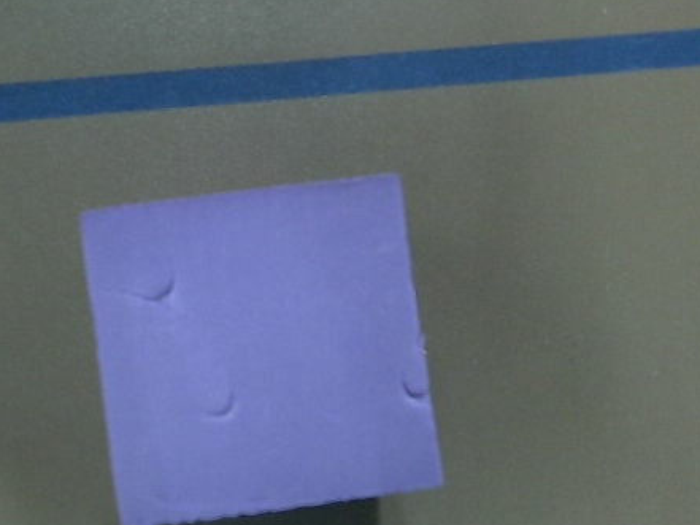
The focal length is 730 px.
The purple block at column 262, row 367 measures 60 mm across.
